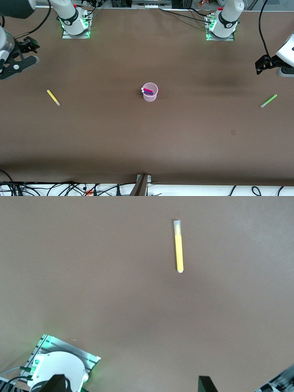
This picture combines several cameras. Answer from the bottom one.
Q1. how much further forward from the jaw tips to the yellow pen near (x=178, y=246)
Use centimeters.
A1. 41.1

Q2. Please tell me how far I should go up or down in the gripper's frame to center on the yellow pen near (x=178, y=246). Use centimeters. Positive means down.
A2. -14.3

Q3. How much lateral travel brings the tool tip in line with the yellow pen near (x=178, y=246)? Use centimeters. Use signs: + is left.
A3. -8.8

